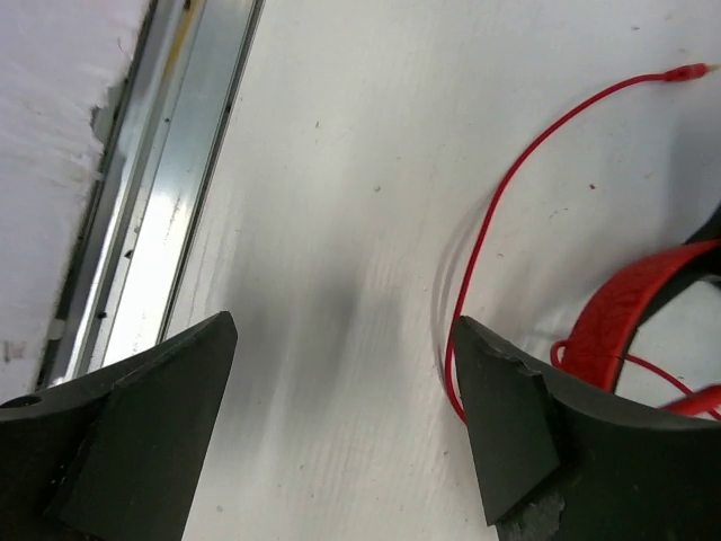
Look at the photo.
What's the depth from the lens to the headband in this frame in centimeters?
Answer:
17 centimetres
